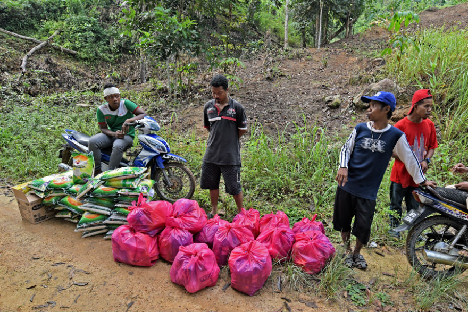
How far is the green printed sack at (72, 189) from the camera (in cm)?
338.2
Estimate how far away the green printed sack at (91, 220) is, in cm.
322.9
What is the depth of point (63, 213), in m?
3.542
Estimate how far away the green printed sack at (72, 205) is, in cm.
337.5
